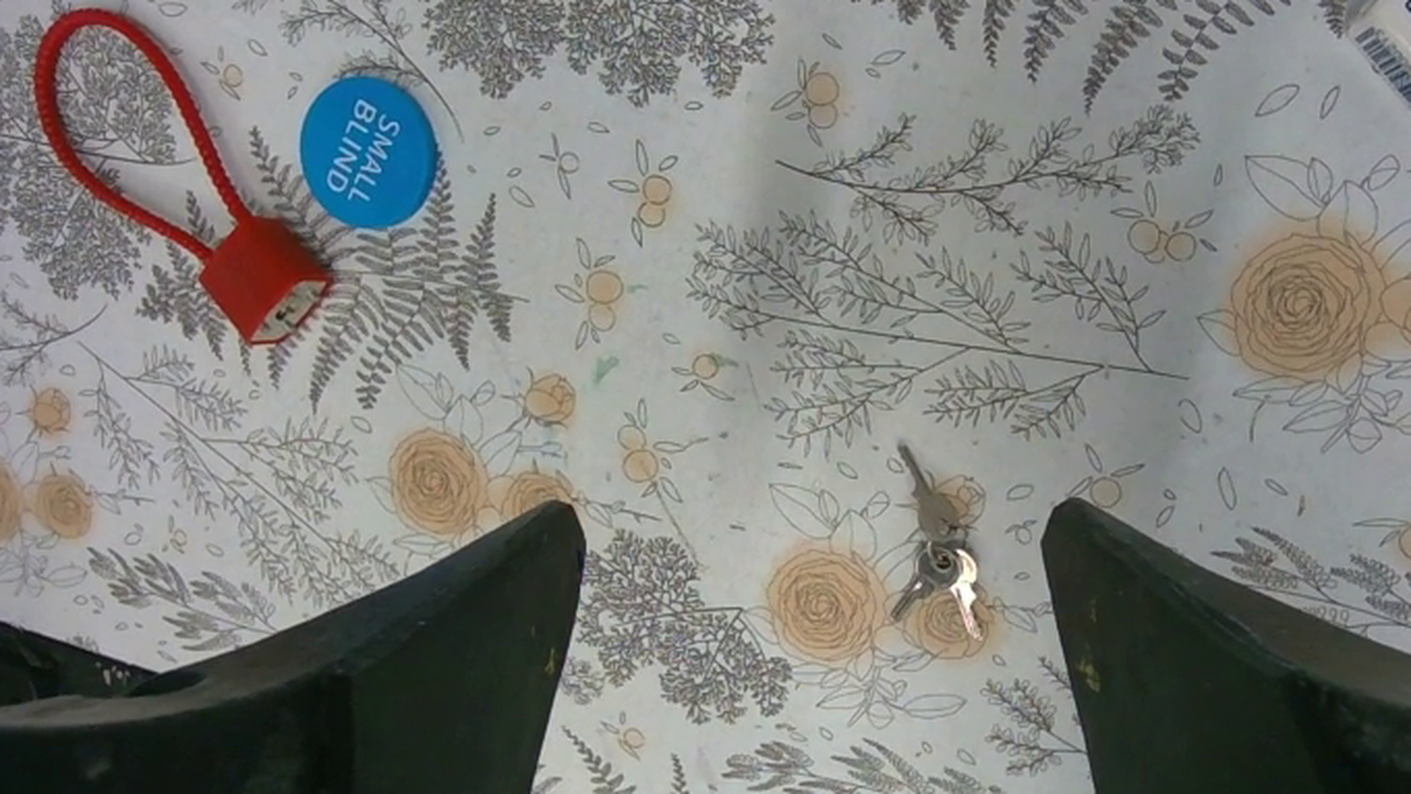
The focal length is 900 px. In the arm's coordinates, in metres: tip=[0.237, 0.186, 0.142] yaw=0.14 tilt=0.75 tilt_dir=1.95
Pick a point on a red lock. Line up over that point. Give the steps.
Red lock: at (262, 274)
Spot straight below the gripper: (914, 400)
Gap right in the image ≈ -0.218 m
Gap up in the image ≈ 0.042 m
Image right, in the arm's axes = (cos(yaw), sin(yaw)) = (cos(0.14), sin(0.14)) = (0.990, 0.140)
Image up, in the arm's axes = (-sin(yaw), cos(yaw)) = (-0.140, 0.990)
Move = gap right * image right + gap up * image up = -0.218 * (0.990, 0.140) + 0.042 * (-0.140, 0.990) = (-0.222, 0.011) m
Goal = tip + move = (0.237, 0.186) + (-0.222, 0.011) = (0.015, 0.197) m
Distance to move = sqrt((-0.222)^2 + 0.011^2) = 0.222 m
Lined up already (within 0.02 m)? 0.222 >= 0.02, so no
